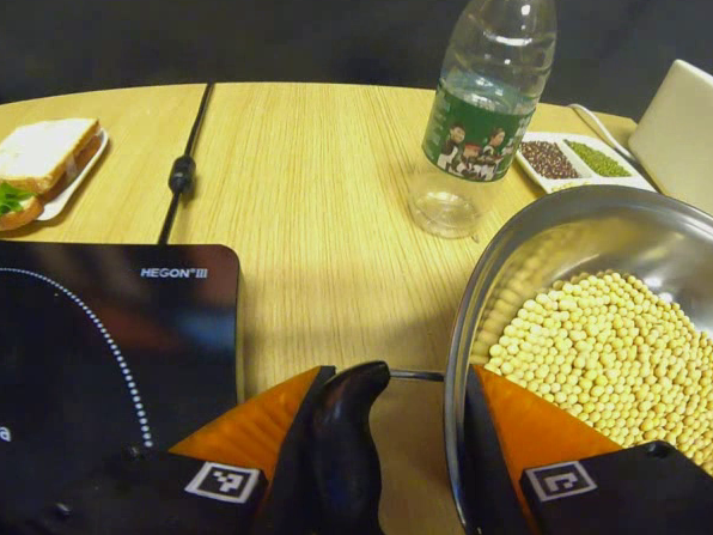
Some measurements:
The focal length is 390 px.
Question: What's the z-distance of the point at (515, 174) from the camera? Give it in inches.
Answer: 12.2 in

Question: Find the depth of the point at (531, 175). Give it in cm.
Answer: 28.8 cm

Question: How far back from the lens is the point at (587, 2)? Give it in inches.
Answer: 13.0 in

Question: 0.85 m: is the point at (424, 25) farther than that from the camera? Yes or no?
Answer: No

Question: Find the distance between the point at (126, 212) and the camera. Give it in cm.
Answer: 24.7 cm

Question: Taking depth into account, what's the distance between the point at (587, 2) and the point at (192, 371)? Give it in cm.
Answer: 62.3 cm

